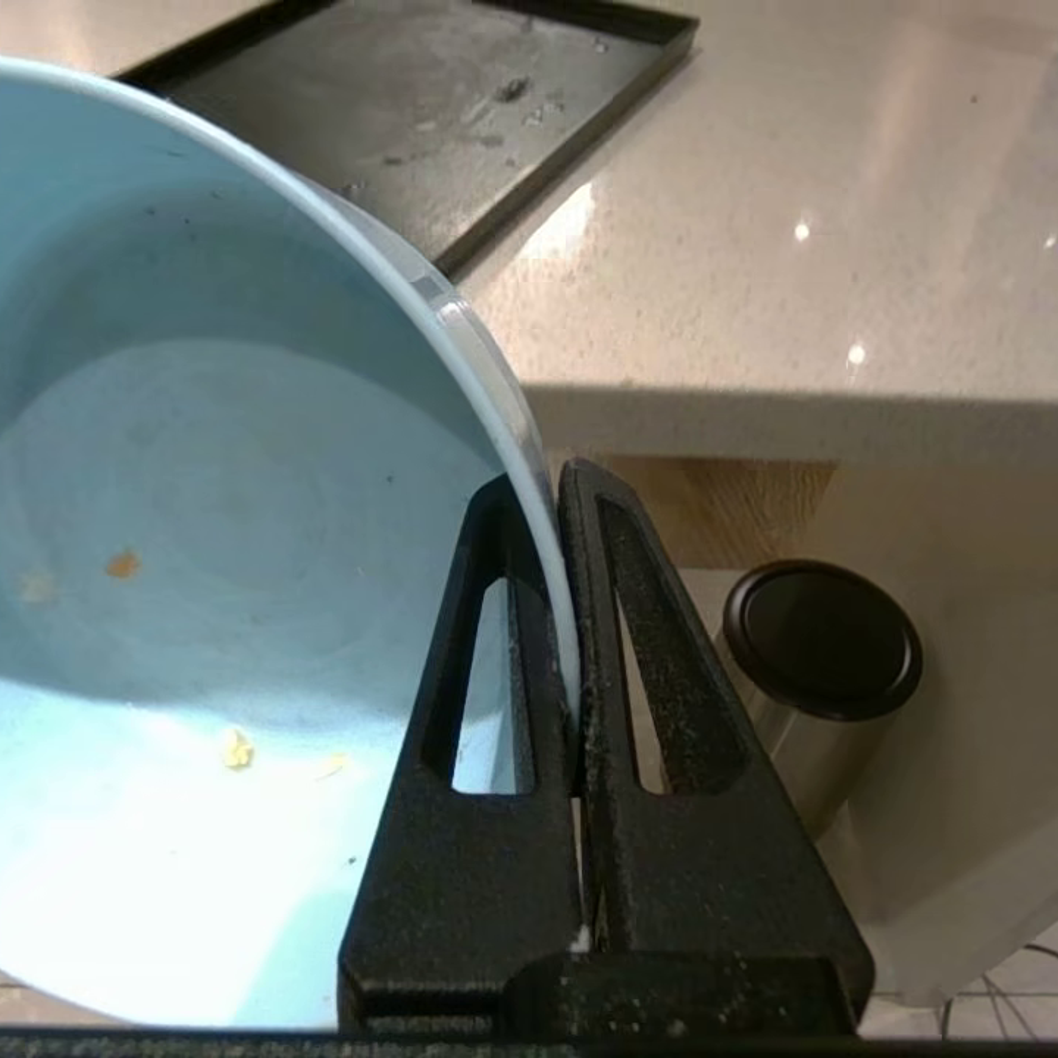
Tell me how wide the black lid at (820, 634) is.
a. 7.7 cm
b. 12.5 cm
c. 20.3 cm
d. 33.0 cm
c. 20.3 cm
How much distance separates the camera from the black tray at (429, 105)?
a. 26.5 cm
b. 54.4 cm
b. 54.4 cm
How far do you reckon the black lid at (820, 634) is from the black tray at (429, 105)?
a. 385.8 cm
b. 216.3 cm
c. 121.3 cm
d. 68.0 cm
d. 68.0 cm
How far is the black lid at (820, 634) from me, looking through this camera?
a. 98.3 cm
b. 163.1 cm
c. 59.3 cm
a. 98.3 cm
